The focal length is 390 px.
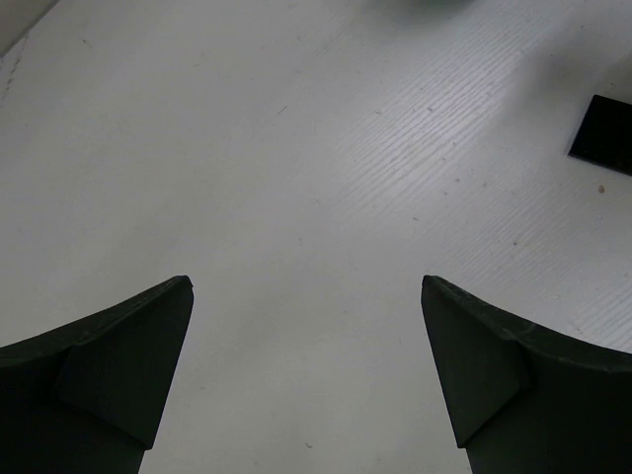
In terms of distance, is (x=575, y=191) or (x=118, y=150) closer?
(x=575, y=191)

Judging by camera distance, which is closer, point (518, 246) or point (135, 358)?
point (135, 358)

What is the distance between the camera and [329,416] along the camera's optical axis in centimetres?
29.2

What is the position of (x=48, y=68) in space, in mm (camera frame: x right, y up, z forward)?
(-279, 180, 395)

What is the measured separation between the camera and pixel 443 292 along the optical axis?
12.5 cm

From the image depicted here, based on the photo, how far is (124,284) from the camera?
344 mm

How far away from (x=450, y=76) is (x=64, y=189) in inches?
14.44

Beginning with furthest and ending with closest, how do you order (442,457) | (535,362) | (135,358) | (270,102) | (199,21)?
(199,21) → (270,102) → (442,457) → (135,358) → (535,362)

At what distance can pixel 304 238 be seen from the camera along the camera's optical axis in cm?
31.4

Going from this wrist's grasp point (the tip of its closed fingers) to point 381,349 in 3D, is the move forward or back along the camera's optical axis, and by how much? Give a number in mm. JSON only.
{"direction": "forward", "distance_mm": 141}

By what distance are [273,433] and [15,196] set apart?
0.342 m

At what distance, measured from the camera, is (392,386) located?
286mm

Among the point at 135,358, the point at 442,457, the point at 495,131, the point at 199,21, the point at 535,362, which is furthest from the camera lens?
the point at 199,21

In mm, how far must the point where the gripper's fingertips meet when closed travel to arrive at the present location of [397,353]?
167

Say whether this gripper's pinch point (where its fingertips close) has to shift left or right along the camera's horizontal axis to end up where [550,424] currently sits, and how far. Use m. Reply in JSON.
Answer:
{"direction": "right", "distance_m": 0.047}

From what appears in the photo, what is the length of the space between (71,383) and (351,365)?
0.774 ft

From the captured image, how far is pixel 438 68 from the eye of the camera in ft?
1.012

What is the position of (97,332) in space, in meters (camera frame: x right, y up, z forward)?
(-0.053, -0.021, 0.091)

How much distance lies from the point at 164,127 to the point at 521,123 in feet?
0.999

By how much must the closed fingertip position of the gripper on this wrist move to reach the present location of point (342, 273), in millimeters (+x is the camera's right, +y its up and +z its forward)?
(24, -8, 155)

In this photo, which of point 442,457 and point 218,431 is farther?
point 218,431

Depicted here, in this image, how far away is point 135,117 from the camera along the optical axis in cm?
36.4

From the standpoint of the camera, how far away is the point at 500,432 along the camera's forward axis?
8.6 centimetres

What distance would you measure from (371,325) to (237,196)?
0.155m

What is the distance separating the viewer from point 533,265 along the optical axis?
276 millimetres

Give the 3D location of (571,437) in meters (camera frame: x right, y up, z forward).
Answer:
(0.042, -0.033, 0.064)

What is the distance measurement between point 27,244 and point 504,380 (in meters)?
0.436
